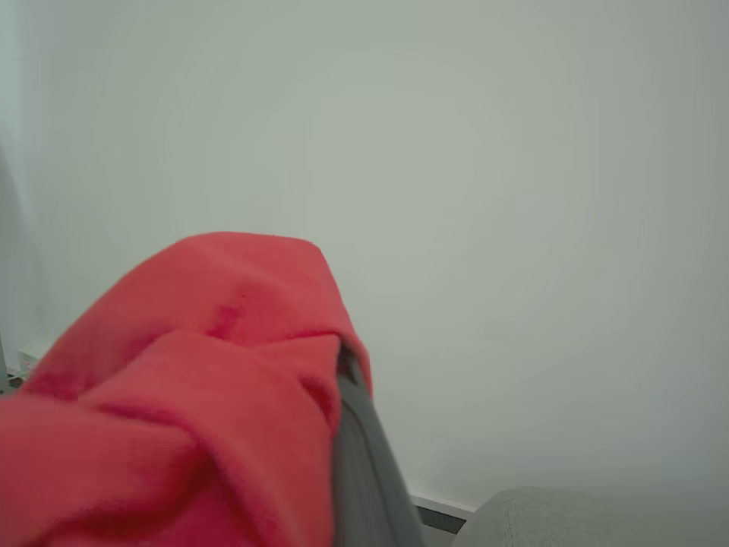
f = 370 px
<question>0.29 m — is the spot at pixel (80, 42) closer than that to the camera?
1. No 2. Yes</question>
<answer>1</answer>
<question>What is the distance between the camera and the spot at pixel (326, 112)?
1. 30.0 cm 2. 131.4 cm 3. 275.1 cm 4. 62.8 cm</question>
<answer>4</answer>
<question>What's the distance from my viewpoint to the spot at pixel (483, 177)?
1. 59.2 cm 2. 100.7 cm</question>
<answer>1</answer>
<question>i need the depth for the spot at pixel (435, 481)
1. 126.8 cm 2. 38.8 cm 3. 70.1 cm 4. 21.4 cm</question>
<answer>3</answer>
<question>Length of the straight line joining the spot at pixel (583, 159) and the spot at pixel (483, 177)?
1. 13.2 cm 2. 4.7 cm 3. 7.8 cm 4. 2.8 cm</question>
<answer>1</answer>
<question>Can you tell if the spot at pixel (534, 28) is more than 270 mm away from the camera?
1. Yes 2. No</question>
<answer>1</answer>
